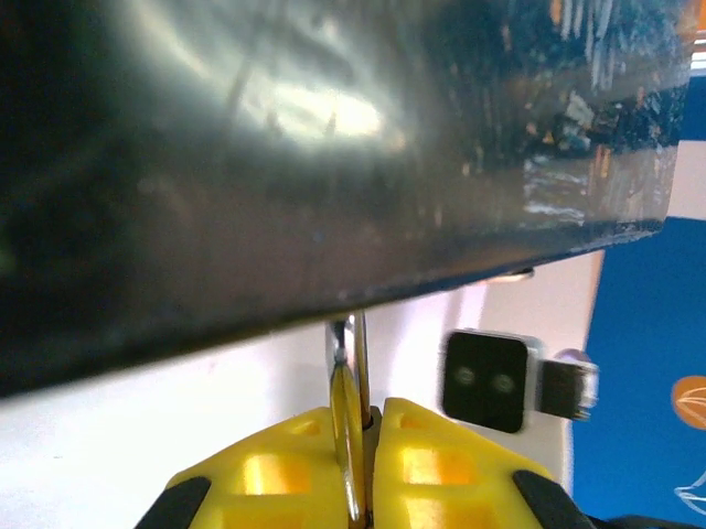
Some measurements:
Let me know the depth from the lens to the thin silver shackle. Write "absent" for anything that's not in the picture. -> 7.4 cm
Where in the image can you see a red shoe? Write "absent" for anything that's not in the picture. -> absent
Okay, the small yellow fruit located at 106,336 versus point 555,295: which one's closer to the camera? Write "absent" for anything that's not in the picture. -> absent
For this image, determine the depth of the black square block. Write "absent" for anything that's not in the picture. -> 19.5 cm
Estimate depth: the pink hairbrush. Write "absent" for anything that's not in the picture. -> absent
